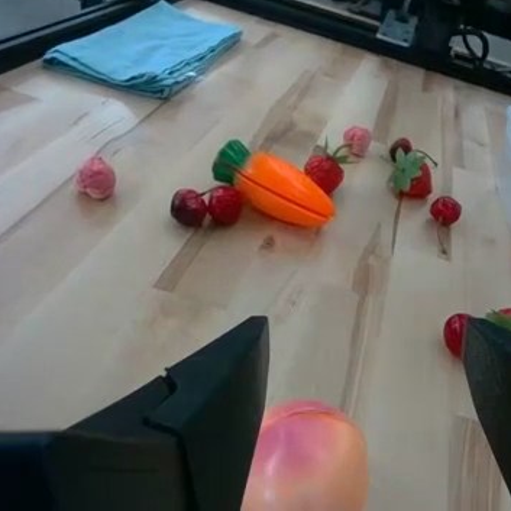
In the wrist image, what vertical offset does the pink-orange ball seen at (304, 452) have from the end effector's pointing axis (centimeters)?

8.2 cm down.

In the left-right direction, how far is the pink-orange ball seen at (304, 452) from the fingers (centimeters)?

1.9 cm left.

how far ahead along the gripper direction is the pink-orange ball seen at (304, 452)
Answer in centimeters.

Around 5.2 cm.

